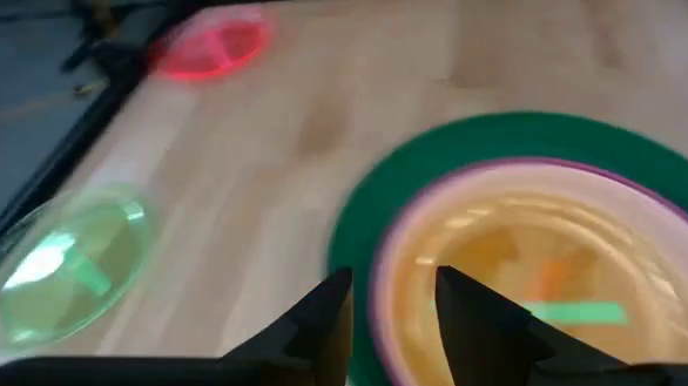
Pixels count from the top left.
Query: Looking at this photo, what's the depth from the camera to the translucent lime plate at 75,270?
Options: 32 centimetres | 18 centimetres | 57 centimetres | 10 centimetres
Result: 32 centimetres
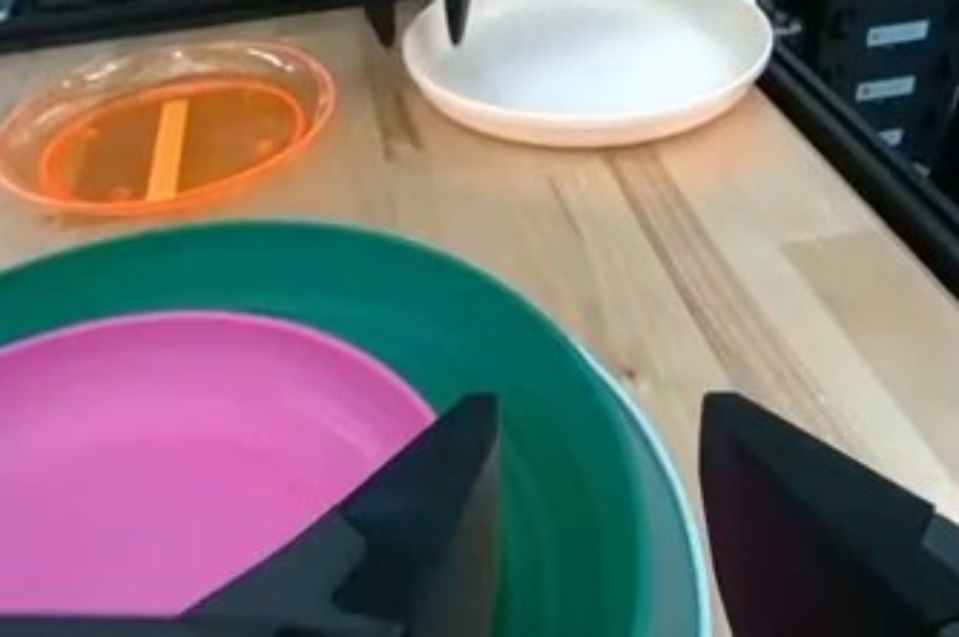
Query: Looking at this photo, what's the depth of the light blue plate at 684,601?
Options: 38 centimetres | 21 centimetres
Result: 21 centimetres
